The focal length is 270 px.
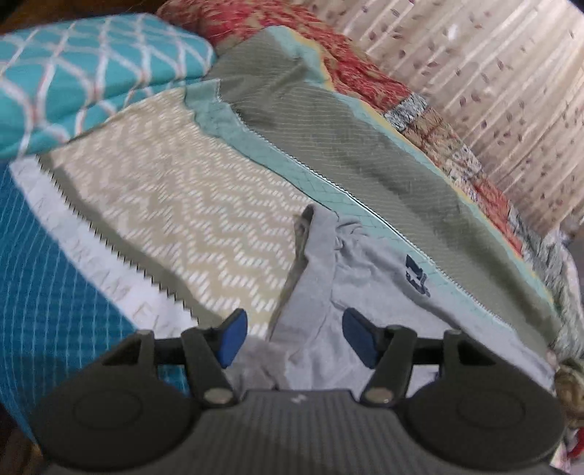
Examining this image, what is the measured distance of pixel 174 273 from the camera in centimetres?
22.1

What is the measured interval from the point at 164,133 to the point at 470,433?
44.4 cm

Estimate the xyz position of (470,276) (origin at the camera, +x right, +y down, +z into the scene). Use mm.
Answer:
(413, 61, 560)

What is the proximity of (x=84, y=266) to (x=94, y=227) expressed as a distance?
1.91 inches

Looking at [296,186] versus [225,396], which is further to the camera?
[296,186]

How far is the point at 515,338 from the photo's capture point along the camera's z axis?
496 millimetres

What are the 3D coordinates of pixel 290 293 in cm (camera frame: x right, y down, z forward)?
(-0.9, 4.4, 27.8)

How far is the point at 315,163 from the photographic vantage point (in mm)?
513

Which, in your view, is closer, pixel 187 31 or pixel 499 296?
pixel 187 31

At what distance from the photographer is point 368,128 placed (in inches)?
22.41

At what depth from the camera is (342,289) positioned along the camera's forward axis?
30.4 cm

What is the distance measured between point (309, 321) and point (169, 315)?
12.0 centimetres

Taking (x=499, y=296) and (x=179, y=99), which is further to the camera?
(x=499, y=296)

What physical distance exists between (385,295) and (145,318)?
29.6 cm

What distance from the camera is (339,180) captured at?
51.0 centimetres

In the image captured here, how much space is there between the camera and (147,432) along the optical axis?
43 millimetres

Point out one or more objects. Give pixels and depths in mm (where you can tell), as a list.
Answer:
- beige zigzag cover (190, 205): 291 mm
- red patterned blanket (350, 62): 760 mm
- teal patterned pillow (84, 77)

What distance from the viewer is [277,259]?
303 millimetres
